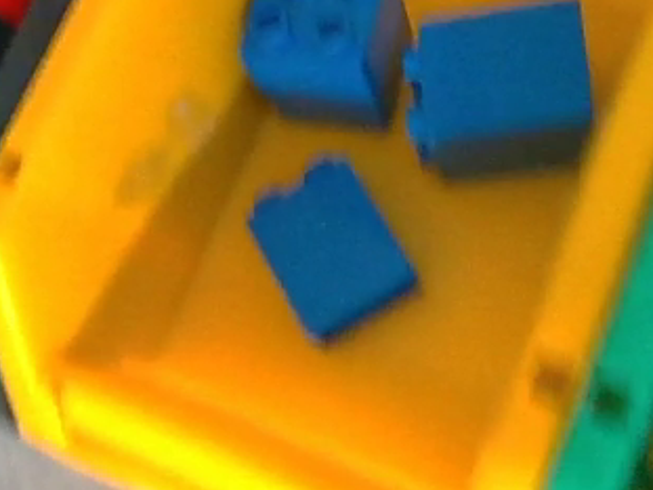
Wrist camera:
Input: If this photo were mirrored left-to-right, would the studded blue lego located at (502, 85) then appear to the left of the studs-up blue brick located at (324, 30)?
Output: yes
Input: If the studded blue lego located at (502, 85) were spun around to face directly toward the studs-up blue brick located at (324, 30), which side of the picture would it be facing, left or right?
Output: left
